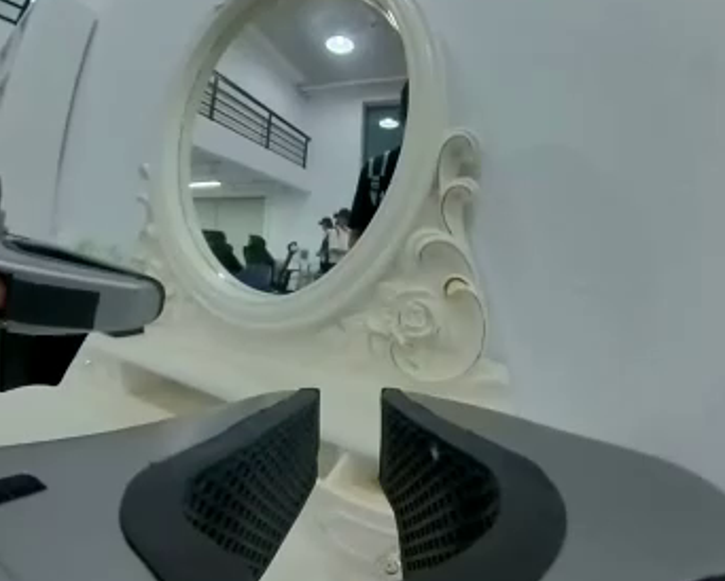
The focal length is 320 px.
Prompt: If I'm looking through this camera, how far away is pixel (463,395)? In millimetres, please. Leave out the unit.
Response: 376

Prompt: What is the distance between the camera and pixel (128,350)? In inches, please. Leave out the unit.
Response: 17.2

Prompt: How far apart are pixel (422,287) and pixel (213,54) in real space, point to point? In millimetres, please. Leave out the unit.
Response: 582

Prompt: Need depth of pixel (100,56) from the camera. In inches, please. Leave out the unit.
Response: 26.6

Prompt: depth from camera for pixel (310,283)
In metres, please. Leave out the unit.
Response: 0.460

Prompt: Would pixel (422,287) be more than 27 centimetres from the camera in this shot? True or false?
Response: True.

